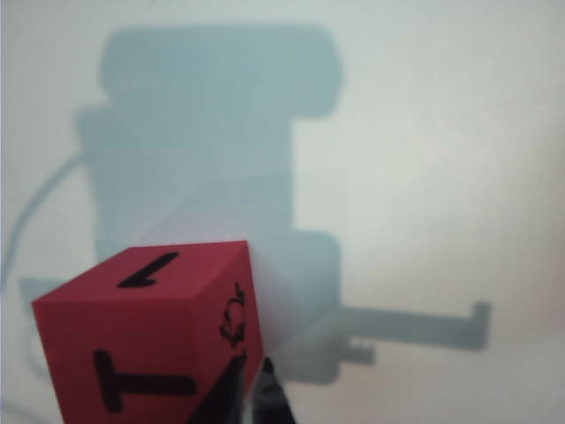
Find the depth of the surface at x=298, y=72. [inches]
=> Approx. 5.4 inches.
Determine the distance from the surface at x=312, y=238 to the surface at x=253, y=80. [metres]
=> Approx. 0.060 metres.
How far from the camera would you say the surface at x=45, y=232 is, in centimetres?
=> Approx. 17.0 centimetres.
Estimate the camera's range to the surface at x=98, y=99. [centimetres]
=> Approx. 15.2 centimetres.
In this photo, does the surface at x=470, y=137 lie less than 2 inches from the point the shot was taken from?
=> No.
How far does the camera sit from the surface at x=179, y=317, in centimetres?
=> Approx. 9.6 centimetres.
